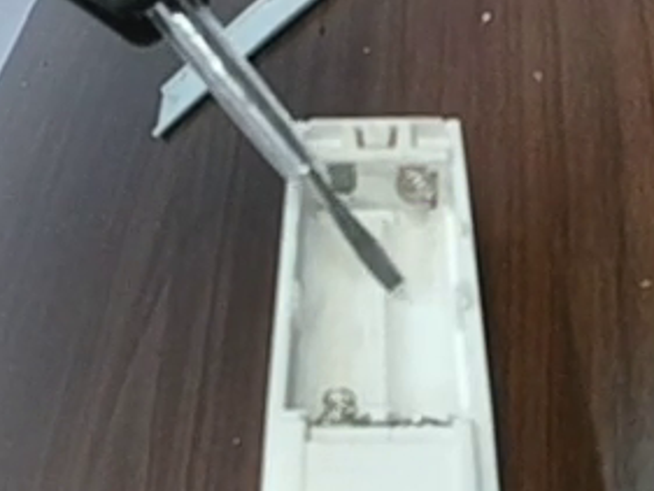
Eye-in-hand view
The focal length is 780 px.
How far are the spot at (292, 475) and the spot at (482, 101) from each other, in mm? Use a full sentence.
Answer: The 3D distance between the spot at (292, 475) and the spot at (482, 101) comes to 104 mm.
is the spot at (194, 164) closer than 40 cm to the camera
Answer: Yes
